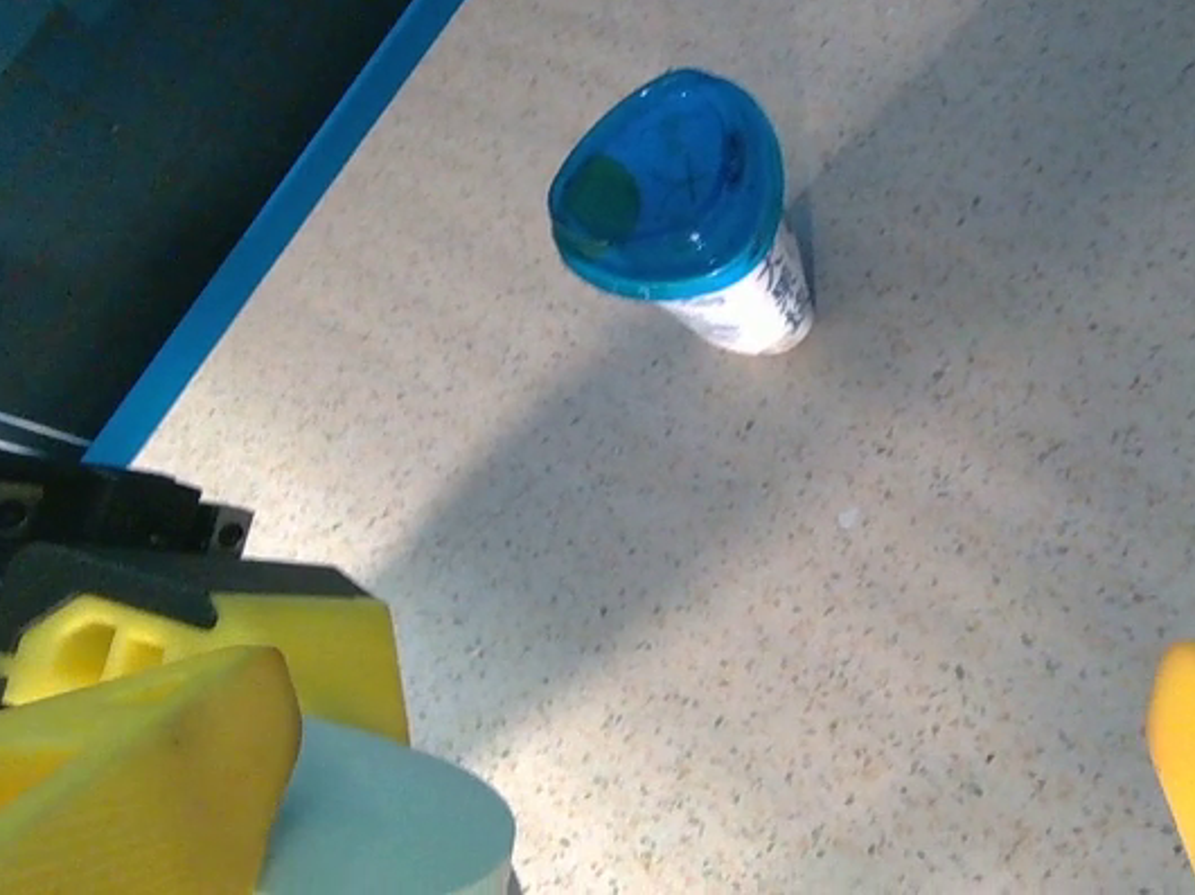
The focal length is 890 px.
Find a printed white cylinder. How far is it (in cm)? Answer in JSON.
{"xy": [760, 314], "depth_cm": 36.3}
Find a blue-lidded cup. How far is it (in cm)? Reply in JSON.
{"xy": [666, 201], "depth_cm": 34.0}
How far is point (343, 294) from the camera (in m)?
0.566
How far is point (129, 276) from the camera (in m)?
0.622
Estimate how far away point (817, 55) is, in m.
0.469
